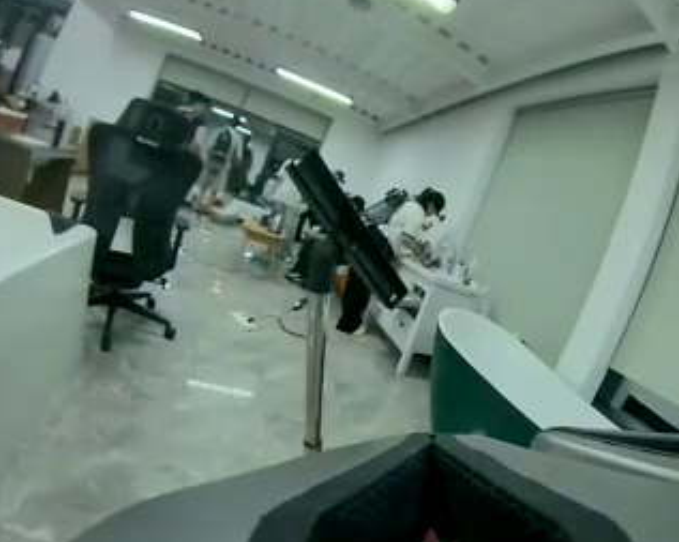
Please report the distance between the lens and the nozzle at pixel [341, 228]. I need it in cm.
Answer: 46 cm.
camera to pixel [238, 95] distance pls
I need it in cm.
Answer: 492 cm.
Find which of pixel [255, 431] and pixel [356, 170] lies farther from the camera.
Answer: Pixel [356, 170].
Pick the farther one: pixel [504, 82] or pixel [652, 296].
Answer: Pixel [504, 82].
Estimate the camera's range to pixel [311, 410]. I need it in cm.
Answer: 59 cm.
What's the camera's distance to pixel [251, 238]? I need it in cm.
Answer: 374 cm.
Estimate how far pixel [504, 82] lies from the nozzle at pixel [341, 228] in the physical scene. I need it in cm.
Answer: 316 cm.
